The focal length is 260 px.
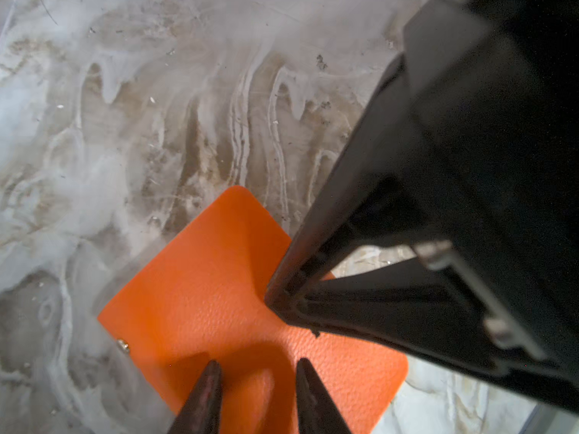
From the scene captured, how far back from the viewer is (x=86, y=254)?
0.099 m

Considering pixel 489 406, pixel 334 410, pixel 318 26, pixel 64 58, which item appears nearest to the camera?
pixel 334 410

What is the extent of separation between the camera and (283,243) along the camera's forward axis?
0.351 feet

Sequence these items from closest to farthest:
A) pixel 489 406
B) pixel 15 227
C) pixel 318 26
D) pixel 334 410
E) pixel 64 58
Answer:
pixel 334 410 < pixel 15 227 < pixel 64 58 < pixel 489 406 < pixel 318 26

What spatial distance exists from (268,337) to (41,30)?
0.171 meters

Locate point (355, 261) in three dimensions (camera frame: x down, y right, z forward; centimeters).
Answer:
(2.1, 3.2, 13.4)

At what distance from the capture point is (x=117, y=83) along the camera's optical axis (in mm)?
120

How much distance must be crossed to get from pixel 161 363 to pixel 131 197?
67 millimetres

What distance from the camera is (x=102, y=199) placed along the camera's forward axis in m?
0.106

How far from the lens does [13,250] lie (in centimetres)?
9.2

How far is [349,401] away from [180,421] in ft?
0.210

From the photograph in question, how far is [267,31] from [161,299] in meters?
0.147

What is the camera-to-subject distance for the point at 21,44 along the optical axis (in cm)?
11.1

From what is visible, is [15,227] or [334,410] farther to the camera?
[15,227]

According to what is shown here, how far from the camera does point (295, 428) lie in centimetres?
9.2

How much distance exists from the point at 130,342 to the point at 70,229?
53 mm

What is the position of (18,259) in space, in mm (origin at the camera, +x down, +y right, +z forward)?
(16, -110, 91)

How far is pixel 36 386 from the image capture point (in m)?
0.084

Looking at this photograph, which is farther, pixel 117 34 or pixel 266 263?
pixel 117 34

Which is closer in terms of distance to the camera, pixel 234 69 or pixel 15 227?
pixel 15 227

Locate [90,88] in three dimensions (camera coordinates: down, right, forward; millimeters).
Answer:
(-58, -96, 116)

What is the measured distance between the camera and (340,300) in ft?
0.289

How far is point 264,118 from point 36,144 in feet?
0.348
